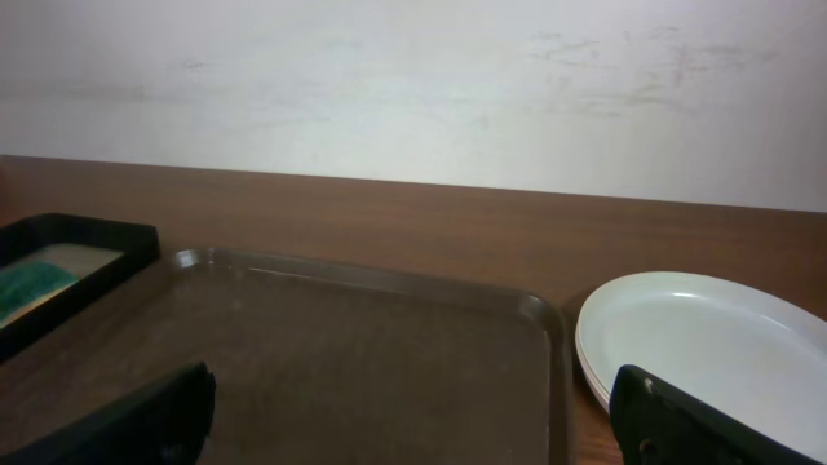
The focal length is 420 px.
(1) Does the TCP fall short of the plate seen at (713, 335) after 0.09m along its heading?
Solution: yes
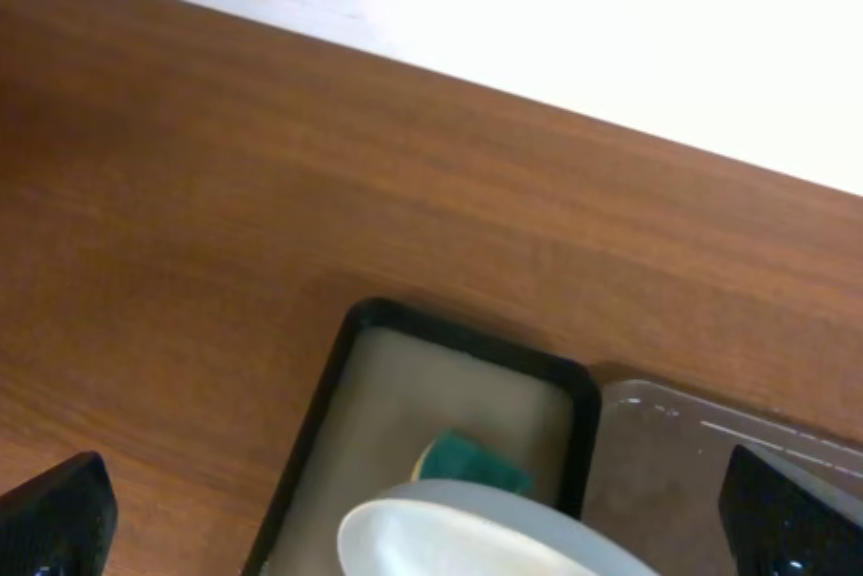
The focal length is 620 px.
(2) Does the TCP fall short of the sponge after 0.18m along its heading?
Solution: yes
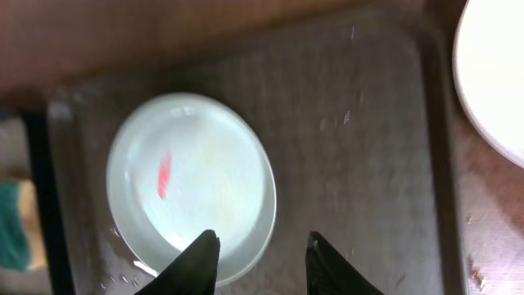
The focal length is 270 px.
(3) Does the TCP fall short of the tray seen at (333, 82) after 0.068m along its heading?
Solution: yes
